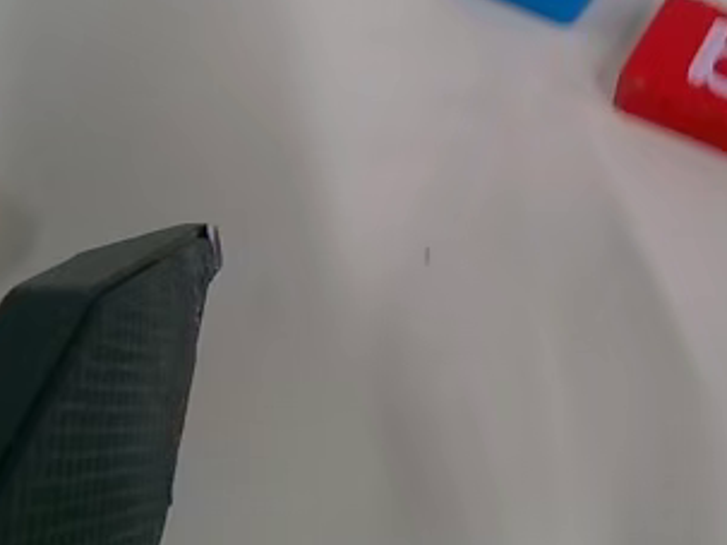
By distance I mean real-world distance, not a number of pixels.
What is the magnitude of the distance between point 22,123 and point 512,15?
9.4cm

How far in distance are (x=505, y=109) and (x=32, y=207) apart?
0.083 meters

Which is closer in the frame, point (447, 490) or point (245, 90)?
point (447, 490)

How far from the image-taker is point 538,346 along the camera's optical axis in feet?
0.480

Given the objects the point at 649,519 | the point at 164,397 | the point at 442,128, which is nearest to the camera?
the point at 164,397

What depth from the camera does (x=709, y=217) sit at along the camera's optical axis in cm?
15.8

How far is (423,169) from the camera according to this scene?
0.167 m

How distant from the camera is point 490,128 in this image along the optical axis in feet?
0.564

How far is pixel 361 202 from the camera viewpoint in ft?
0.535

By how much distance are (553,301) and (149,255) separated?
0.078 m

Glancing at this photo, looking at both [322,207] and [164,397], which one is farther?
[322,207]

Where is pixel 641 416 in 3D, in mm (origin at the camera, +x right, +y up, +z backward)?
(41, -21, -139)

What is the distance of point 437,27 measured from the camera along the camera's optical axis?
186 millimetres

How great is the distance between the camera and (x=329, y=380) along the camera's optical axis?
0.144 m

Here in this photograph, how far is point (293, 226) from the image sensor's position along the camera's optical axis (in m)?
0.160

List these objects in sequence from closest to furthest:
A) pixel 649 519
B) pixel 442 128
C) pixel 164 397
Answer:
pixel 164 397 → pixel 649 519 → pixel 442 128

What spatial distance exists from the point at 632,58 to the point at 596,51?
0.039 feet

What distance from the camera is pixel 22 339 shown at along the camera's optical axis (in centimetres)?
7.5

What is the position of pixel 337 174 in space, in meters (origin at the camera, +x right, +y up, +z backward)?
(-0.004, 0.017, -0.167)

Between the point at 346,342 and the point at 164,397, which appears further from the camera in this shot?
the point at 346,342

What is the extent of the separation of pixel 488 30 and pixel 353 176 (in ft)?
0.147

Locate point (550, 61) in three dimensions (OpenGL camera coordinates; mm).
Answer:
(36, 41, -180)

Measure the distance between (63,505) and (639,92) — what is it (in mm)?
129
